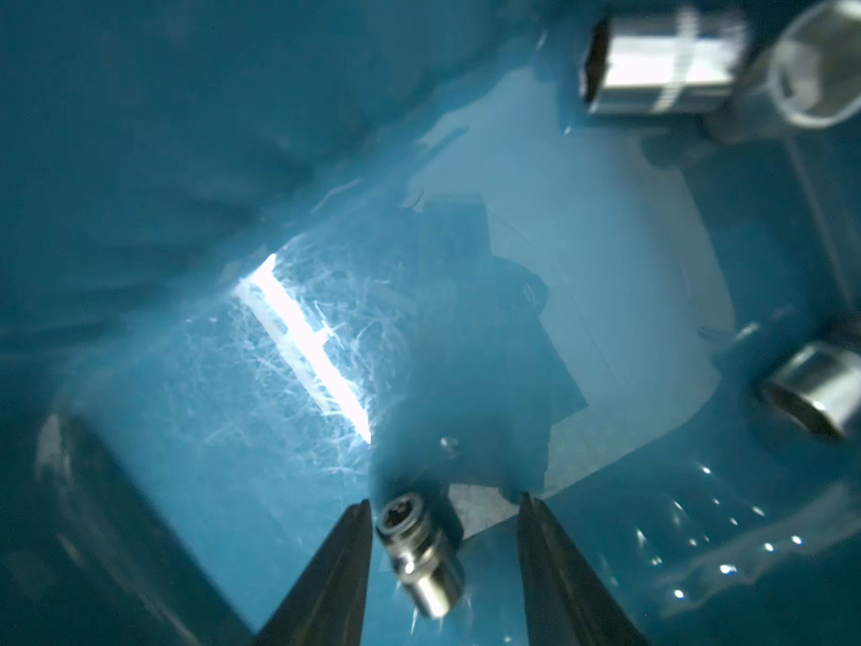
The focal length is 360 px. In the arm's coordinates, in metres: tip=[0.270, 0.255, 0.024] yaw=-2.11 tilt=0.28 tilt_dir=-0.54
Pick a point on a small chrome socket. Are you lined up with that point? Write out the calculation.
Small chrome socket: pixel (418, 553)
Where the gripper would land: (442, 495)
Offset right in the image ≈ -0.007 m
Offset up in the image ≈ -0.008 m
Image right, in the arm's axes = (cos(yaw), sin(yaw)) = (cos(-2.11), sin(-2.11)) = (-0.513, -0.858)
Image up, in the arm's axes = (-sin(yaw), cos(yaw)) = (0.858, -0.513)
Move = offset right * image right + offset up * image up = -0.007 * (-0.513, -0.858) + (-0.008) * (0.858, -0.513) = (-0.003, 0.010) m
New position = tip + move = (0.270, 0.255) + (-0.003, 0.010) = (0.267, 0.265) m
Length of the move = sqrt((-0.003)^2 + 0.010^2) = 0.010 m
Lined up (within 0.02 m)? 0.010 < 0.02, so yes
